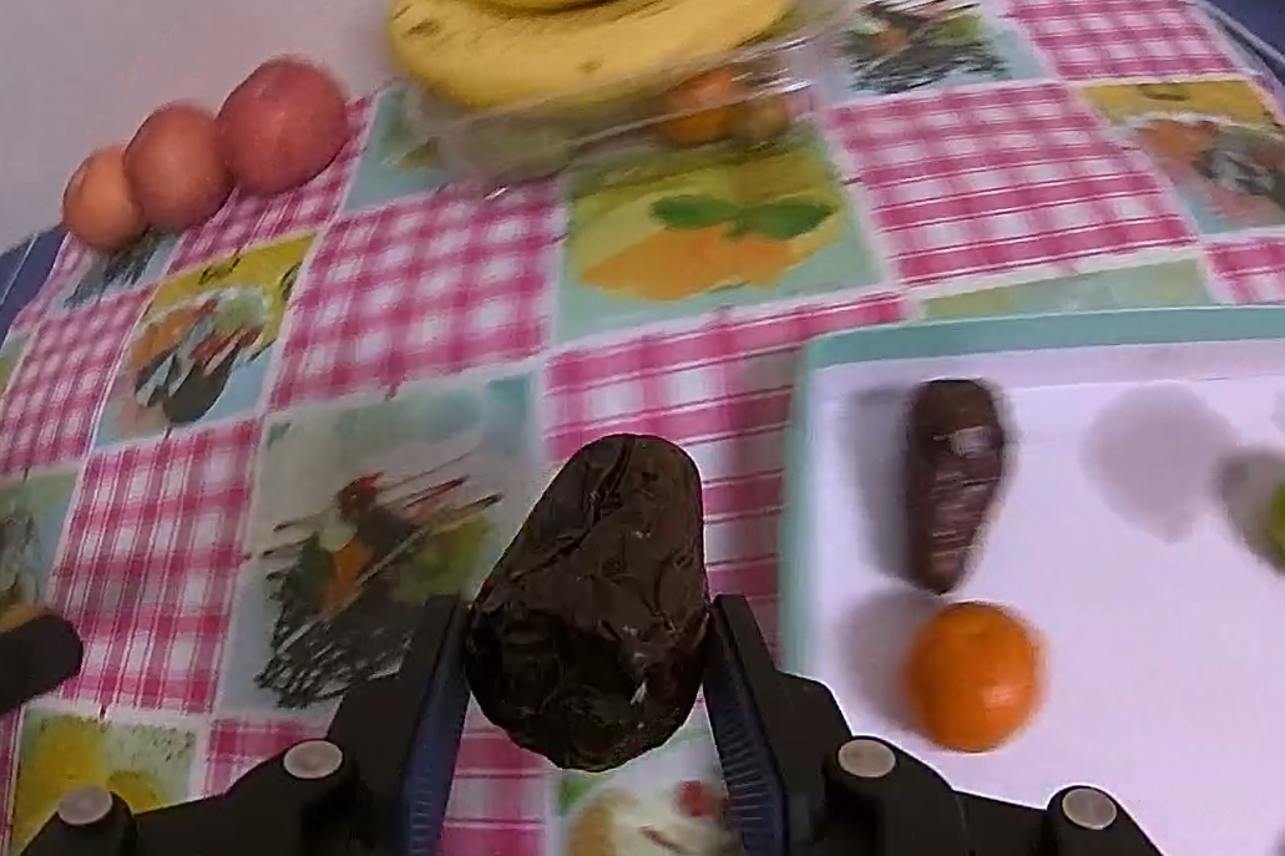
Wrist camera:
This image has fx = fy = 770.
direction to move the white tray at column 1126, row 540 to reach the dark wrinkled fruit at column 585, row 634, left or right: left
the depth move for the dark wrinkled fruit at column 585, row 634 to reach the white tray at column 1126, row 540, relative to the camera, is farther
